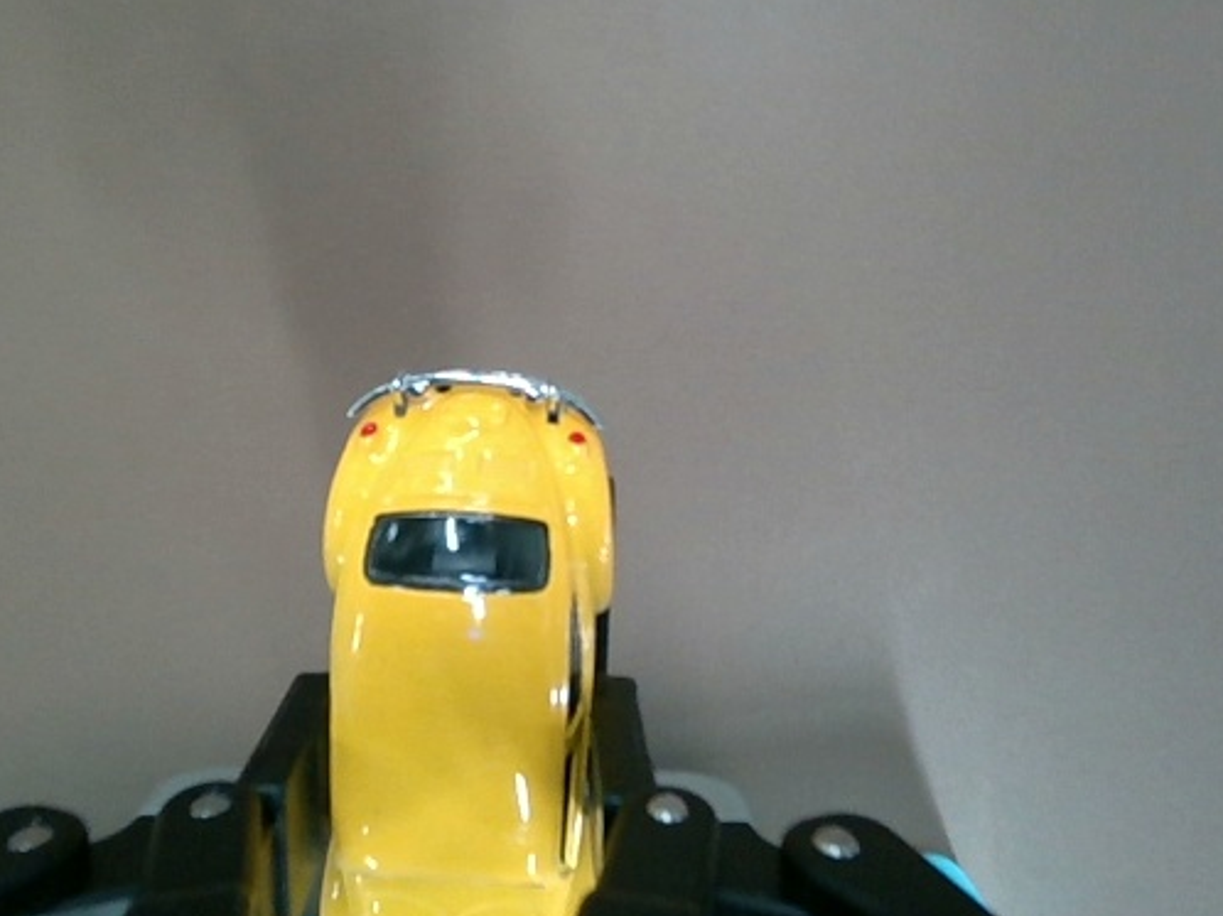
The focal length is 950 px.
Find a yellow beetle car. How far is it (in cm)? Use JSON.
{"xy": [467, 524], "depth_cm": 13.9}
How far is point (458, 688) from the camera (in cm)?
13.8
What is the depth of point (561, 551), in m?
0.141
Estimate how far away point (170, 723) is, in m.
0.328
